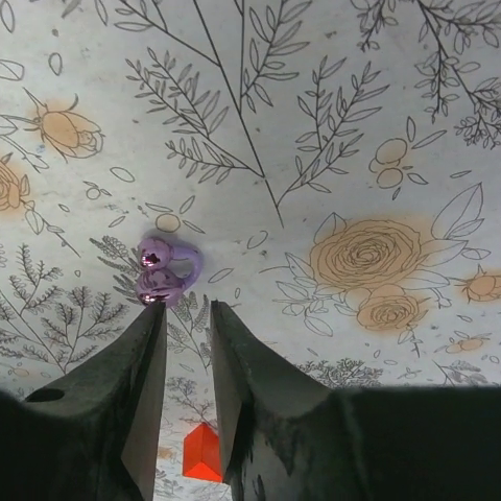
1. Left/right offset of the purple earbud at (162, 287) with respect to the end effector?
10 mm left
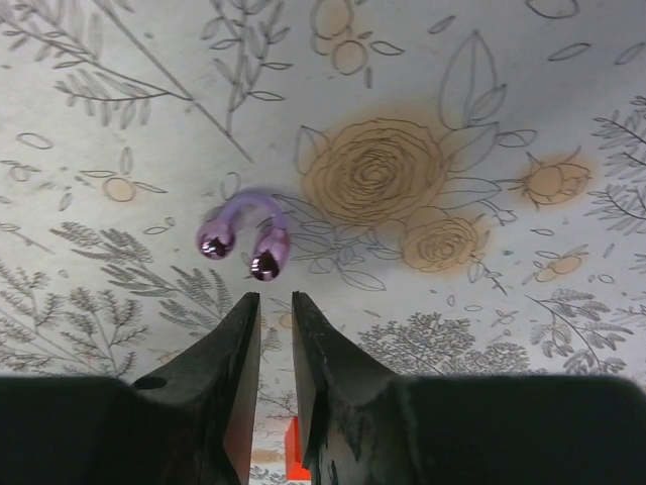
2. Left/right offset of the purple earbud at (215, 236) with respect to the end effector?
19 mm left
